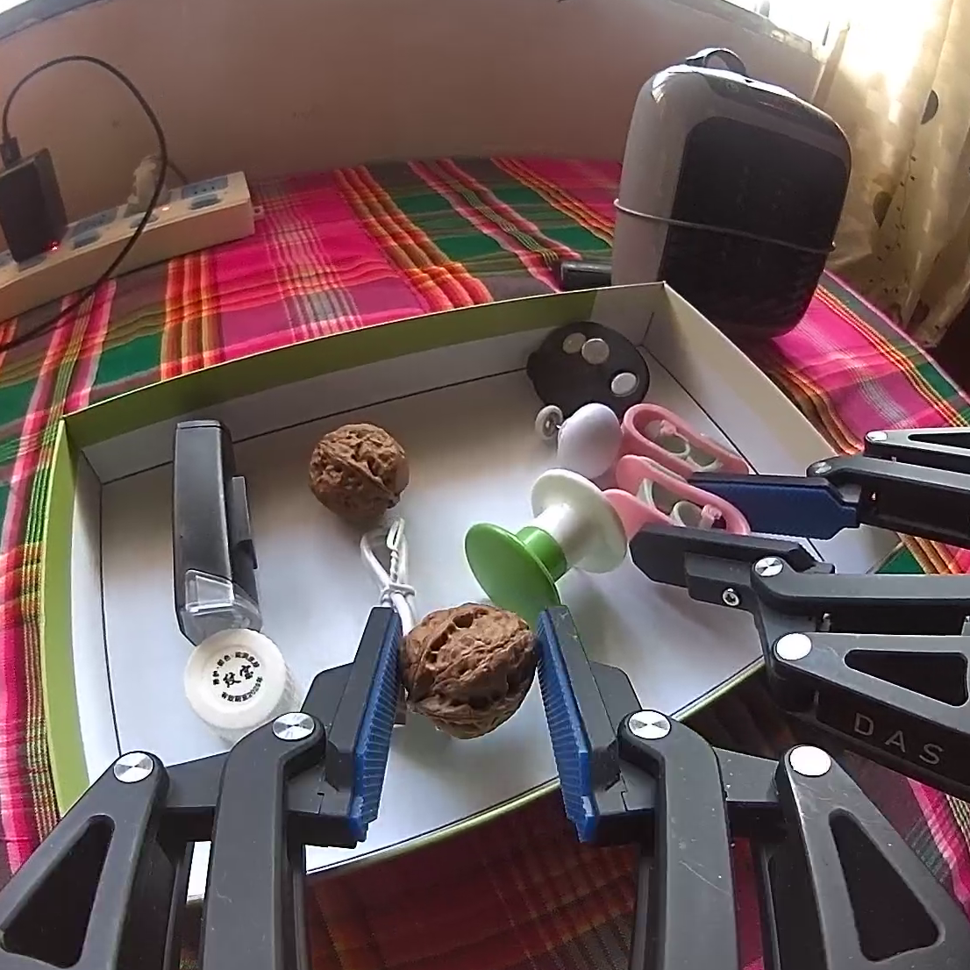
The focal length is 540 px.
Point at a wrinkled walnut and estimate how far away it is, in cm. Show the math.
Position in the image: (470, 658)
Edges: (403, 678), (534, 664)
Span in the image = √((534 - 403)² + (678 - 664)²) = 132 px
Real span ≈ 2.7 cm
Distance from the camera = focal length × real span / span in the image = 540 × 2.7 / 132 = 11.0 cm
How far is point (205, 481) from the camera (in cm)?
13.7
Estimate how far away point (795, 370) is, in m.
0.245
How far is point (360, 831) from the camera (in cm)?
6.6
